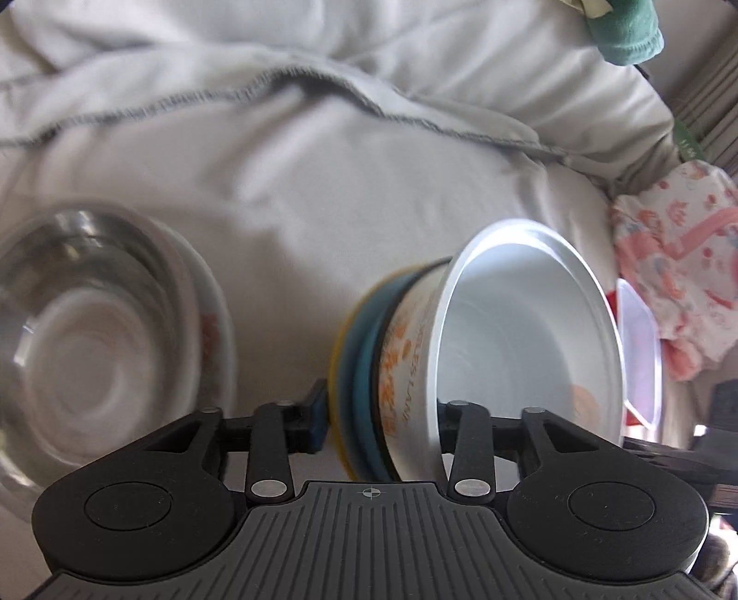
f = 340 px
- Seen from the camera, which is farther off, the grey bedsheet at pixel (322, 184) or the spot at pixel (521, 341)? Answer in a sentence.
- The grey bedsheet is further away.
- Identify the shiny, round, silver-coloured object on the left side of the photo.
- It is a metal bowl.
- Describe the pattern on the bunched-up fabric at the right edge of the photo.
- It has small pink and red printed motifs on a pale background.
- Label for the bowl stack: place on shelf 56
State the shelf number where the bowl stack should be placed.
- Shelf 56
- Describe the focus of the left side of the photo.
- Soft and somewhat blurry.
